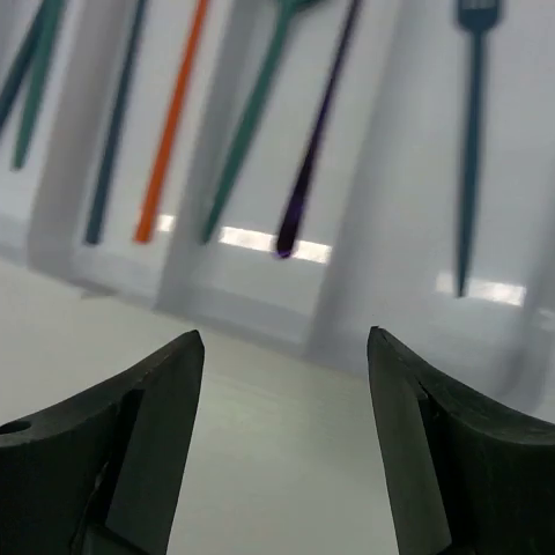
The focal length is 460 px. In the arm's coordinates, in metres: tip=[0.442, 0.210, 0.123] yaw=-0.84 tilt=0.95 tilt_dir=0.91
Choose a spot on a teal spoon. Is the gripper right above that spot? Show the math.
Teal spoon: at (258, 109)
Spot straight below the gripper: (333, 327)
Error right in the image ≈ -0.037 m
Error up in the image ≈ 0.116 m
Image right, in the arm's axes = (cos(yaw), sin(yaw)) = (cos(-0.84), sin(-0.84)) = (0.667, -0.745)
Image up, in the arm's axes = (-sin(yaw), cos(yaw)) = (0.745, 0.667)
Move = error right · image right + error up · image up = -0.037 · (0.667, -0.745) + 0.116 · (0.745, 0.667) = (0.062, 0.105) m
Goal = tip + move = (0.442, 0.210) + (0.062, 0.105) = (0.504, 0.315) m
Distance to move = √(0.062² + 0.105²) = 0.122 m
Lined up (within 0.02 m)? 0.122 ≥ 0.02, so no
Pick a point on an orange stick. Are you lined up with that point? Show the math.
Orange stick: at (145, 228)
Spot straight below the gripper: (333, 327)
Error right in the image ≈ -0.107 m
Error up in the image ≈ 0.056 m
Image right, in the arm's axes = (cos(yaw), sin(yaw)) = (cos(-0.84), sin(-0.84)) = (0.667, -0.745)
Image up, in the arm's axes = (-sin(yaw), cos(yaw)) = (0.745, 0.667)
Move = error right · image right + error up · image up = -0.107 · (0.667, -0.745) + 0.056 · (0.745, 0.667) = (-0.030, 0.117) m
Goal = tip + move = (0.442, 0.210) + (-0.030, 0.117) = (0.412, 0.327) m
Distance to move = √((-0.030)² + 0.117²) = 0.121 m
Lined up (within 0.02 m)? 0.121 ≥ 0.02, so no
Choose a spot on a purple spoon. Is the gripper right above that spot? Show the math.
Purple spoon: at (296, 202)
Spot straight below the gripper: (333, 327)
Error right in the image ≈ -0.018 m
Error up in the image ≈ 0.065 m
Image right, in the arm's axes = (cos(yaw), sin(yaw)) = (cos(-0.84), sin(-0.84)) = (0.667, -0.745)
Image up, in the arm's axes = (-sin(yaw), cos(yaw)) = (0.745, 0.667)
Move = error right · image right + error up · image up = -0.018 · (0.667, -0.745) + 0.065 · (0.745, 0.667) = (0.036, 0.057) m
Goal = tip + move = (0.442, 0.210) + (0.036, 0.057) = (0.478, 0.267) m
Distance to move = √(0.036² + 0.057²) = 0.067 m
Lined up (within 0.02 m)? 0.067 ≥ 0.02, so no
